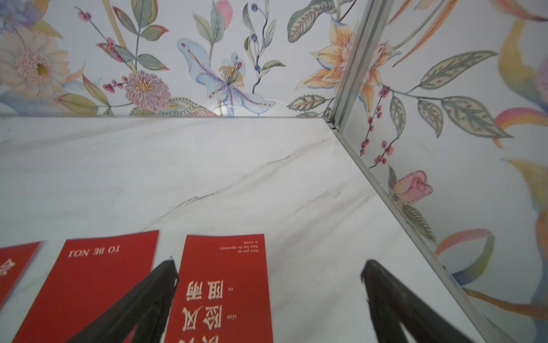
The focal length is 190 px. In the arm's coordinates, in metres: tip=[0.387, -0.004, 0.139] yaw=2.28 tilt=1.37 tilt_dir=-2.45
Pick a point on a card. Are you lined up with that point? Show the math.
Card: pixel (221, 301)
Where the gripper would land, going straight down: (255, 340)
Offset right in the picture: about -0.035 m
Offset up in the picture: about 0.026 m
Picture right, in the arm's axes = (cos(yaw), sin(yaw)) = (cos(2.28), sin(2.28)) = (-0.651, 0.759)
Picture up, in the arm's axes = (-sin(yaw), cos(yaw)) = (-0.759, -0.651)
Move = offset right * picture right + offset up * picture up = -0.035 * (-0.651, 0.759) + 0.026 * (-0.759, -0.651) = (0.003, -0.043) m
Target = tip + move = (0.387, -0.004) + (0.003, -0.043) = (0.390, -0.047) m
Length of the move = sqrt(0.003^2 + (-0.043)^2) = 0.043 m
Lined up (within 0.02 m)? 0.043 >= 0.02, so no
